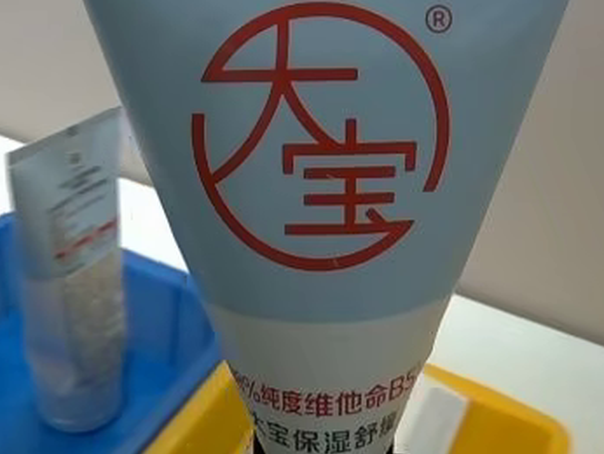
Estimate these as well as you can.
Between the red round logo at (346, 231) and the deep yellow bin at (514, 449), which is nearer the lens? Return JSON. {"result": "red round logo"}
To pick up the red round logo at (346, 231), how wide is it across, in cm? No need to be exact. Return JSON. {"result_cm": 3}
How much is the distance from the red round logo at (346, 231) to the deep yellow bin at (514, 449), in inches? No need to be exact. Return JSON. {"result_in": 12}
